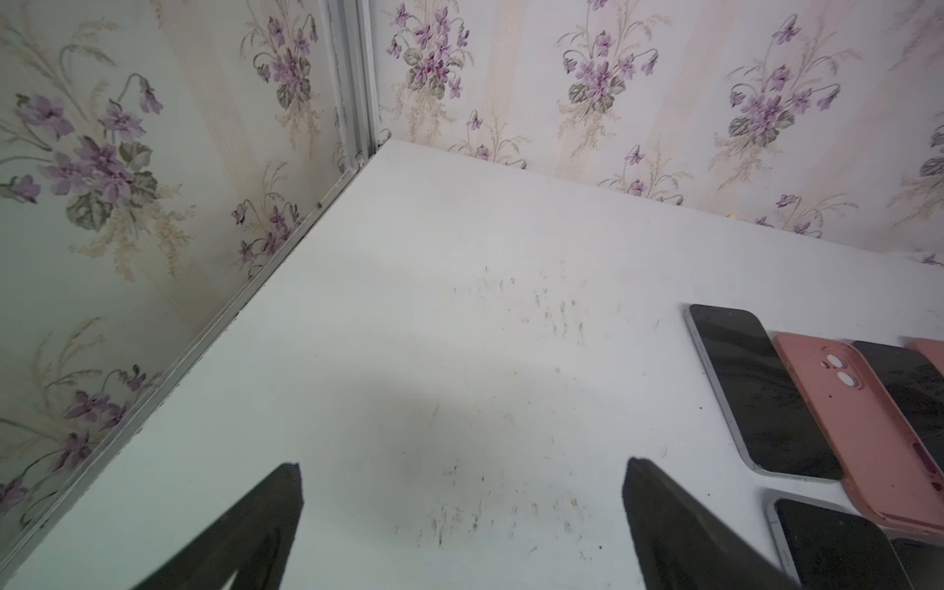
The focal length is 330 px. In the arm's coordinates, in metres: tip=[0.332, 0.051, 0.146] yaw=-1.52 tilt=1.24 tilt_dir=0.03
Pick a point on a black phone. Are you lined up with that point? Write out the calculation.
Black phone: at (781, 443)
Going straight down, the gripper lands at: (449, 557)
Offset right in the picture ≈ 0.251 m
Offset up in the picture ≈ 0.066 m
Picture right, in the arm's axes = (cos(yaw), sin(yaw)) = (cos(-1.52), sin(-1.52)) = (0.051, -0.999)
Picture up, in the arm's axes = (-sin(yaw), cos(yaw)) = (0.999, 0.051)
Move = offset right × picture right + offset up × picture up = 0.251 × (0.051, -0.999) + 0.066 × (0.999, 0.051) = (0.079, -0.247) m
Target = tip + move = (0.332, 0.051) + (0.079, -0.247) = (0.411, -0.196) m
Distance to move = √(0.079² + (-0.247)²) = 0.259 m
Lined up (within 0.02 m)? 0.259 ≥ 0.02, so no
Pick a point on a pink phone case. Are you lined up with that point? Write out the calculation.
Pink phone case: at (843, 410)
Going straight down, the gripper lands at: (449, 557)
Offset right in the picture ≈ 0.333 m
Offset up in the picture ≈ 0.096 m
Picture right, in the arm's axes = (cos(yaw), sin(yaw)) = (cos(-1.52), sin(-1.52)) = (0.051, -0.999)
Picture up, in the arm's axes = (-sin(yaw), cos(yaw)) = (0.999, 0.051)
Move = offset right × picture right + offset up × picture up = 0.333 × (0.051, -0.999) + 0.096 × (0.999, 0.051) = (0.113, -0.328) m
Target = tip + move = (0.332, 0.051) + (0.113, -0.328) = (0.445, -0.277) m
Distance to move = √(0.113² + (-0.328)²) = 0.347 m
Lined up (within 0.02 m)? 0.347 ≥ 0.02, so no
